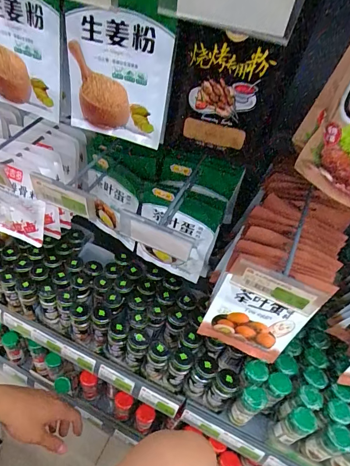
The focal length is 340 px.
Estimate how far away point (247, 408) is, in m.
0.588
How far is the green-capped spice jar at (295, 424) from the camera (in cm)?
57.6
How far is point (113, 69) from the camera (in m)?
0.385
